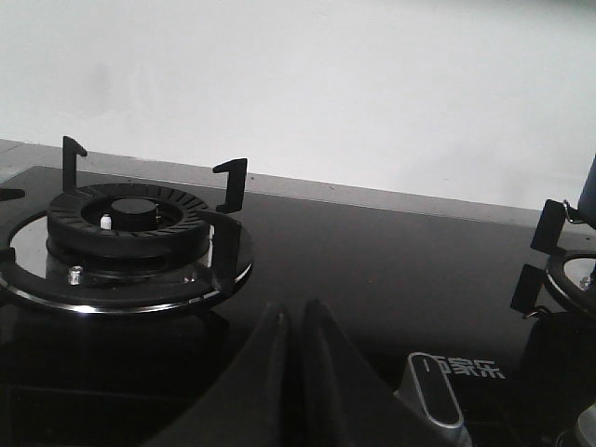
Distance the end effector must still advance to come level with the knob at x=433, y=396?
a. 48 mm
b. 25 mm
a. 48 mm
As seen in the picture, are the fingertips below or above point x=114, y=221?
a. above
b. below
b. below
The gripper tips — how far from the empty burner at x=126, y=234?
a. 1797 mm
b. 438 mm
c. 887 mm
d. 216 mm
d. 216 mm
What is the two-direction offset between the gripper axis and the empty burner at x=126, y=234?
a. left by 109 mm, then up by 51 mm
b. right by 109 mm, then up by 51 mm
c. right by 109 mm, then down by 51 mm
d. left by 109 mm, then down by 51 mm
d. left by 109 mm, then down by 51 mm
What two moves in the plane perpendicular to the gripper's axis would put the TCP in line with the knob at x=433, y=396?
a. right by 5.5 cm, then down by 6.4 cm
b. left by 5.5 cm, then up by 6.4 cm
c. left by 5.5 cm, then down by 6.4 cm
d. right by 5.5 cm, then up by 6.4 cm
a. right by 5.5 cm, then down by 6.4 cm
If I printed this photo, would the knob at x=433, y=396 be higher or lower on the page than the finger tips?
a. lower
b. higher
a. lower
